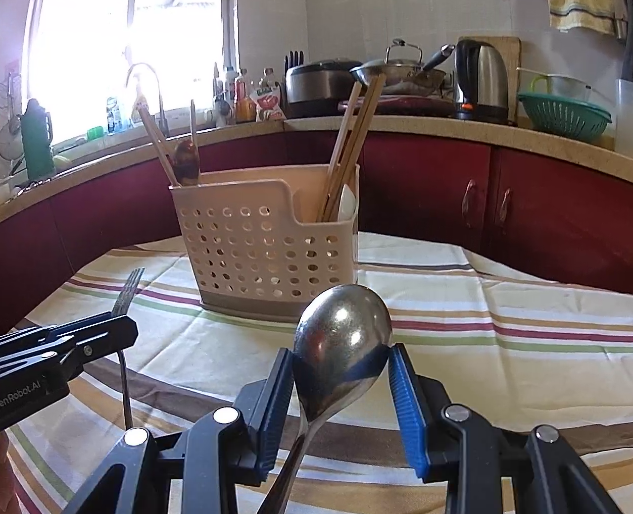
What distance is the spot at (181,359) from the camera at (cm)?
27.0 centimetres
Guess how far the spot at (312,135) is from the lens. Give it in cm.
91.3 centimetres
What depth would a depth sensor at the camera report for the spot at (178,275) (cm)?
42.4 centimetres
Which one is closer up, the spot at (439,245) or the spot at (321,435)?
the spot at (321,435)
